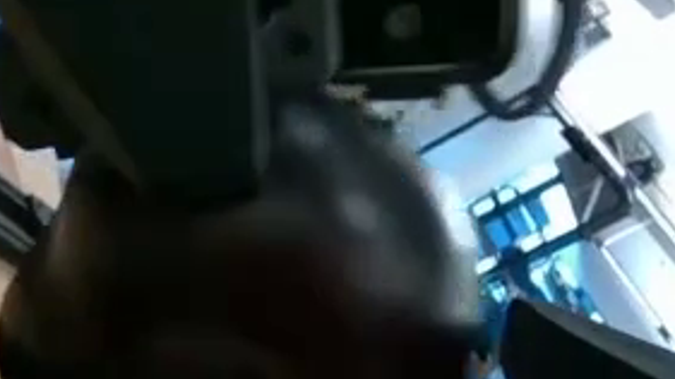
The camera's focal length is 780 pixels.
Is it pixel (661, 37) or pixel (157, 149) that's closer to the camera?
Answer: Looks like pixel (157, 149).
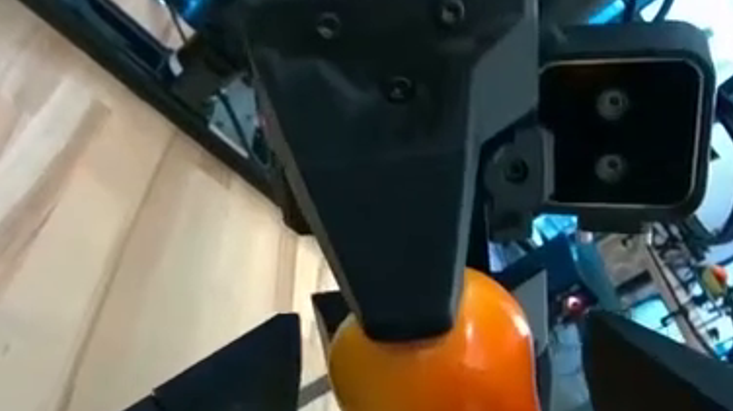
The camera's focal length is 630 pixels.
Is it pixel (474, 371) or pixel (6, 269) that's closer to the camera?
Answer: Looks like pixel (474, 371).
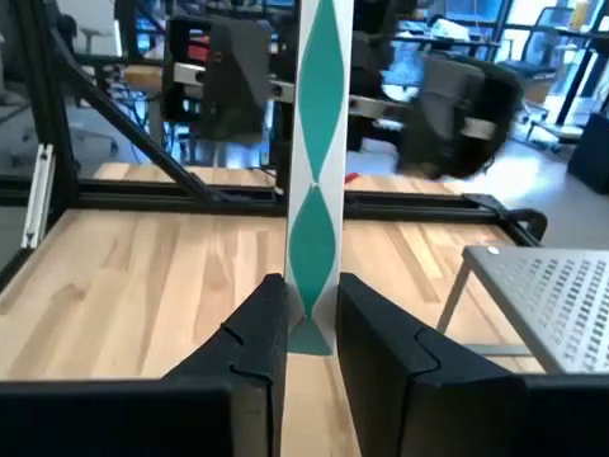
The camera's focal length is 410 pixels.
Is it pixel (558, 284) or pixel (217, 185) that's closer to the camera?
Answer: Looks like pixel (558, 284).
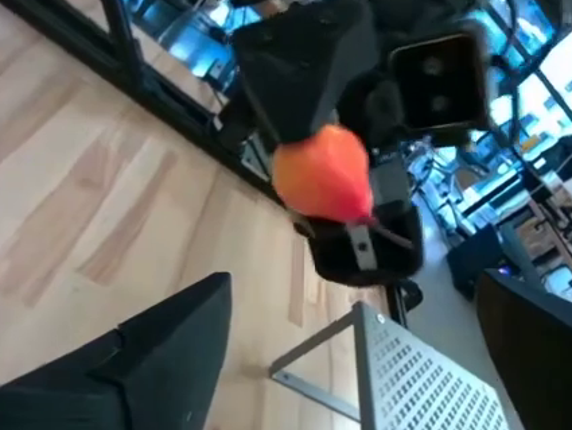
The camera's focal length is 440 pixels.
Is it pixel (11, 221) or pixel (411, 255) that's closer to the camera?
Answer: Looks like pixel (411, 255).
